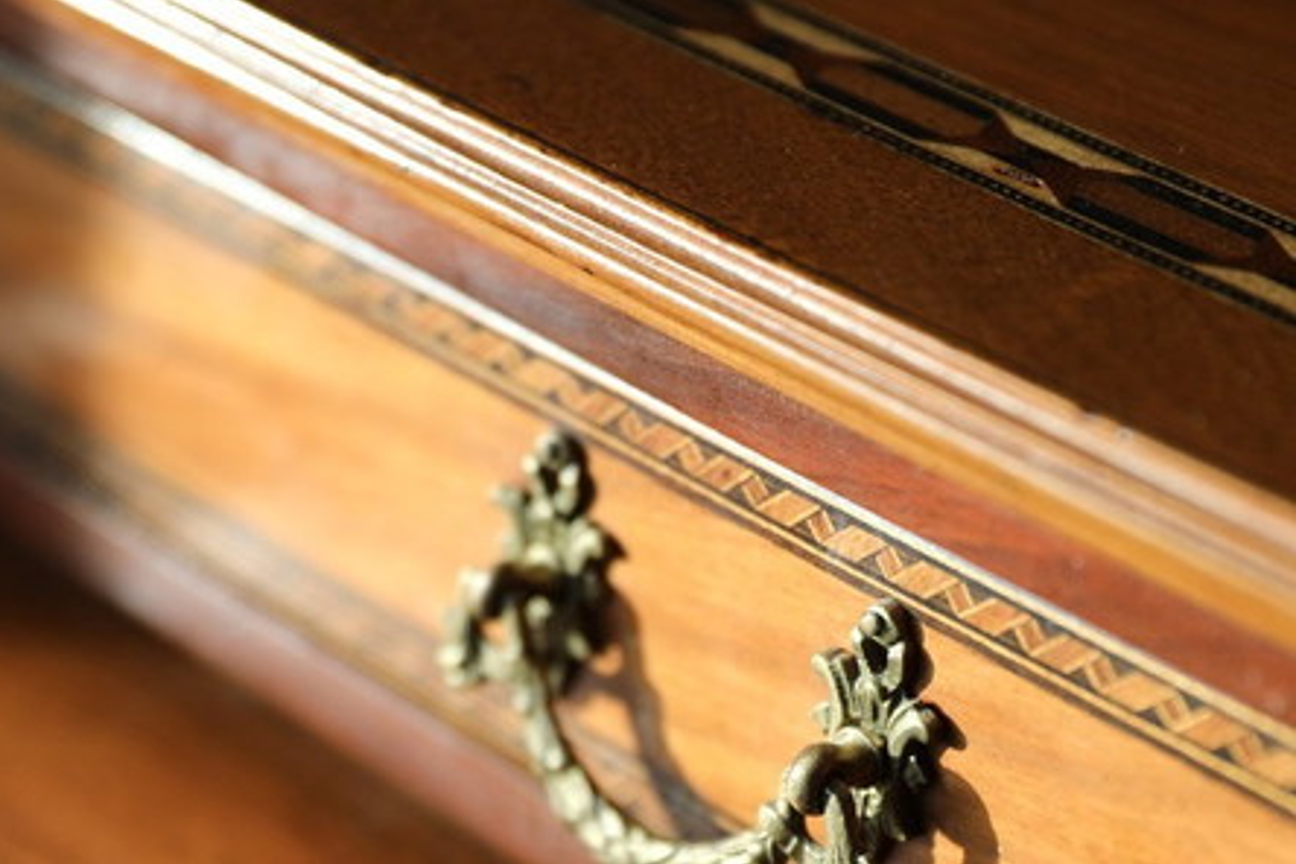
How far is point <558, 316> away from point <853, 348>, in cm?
Close to 6.1 cm.
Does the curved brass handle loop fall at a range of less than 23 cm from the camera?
no
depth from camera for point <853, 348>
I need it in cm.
Its depth is about 54.5 cm.
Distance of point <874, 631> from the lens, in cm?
Close to 57.3 cm.
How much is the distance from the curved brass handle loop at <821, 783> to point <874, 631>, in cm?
approx 2.2 cm
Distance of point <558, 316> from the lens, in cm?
Somewhere near 59.1 cm.
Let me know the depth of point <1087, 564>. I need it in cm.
That's 53.8 cm.
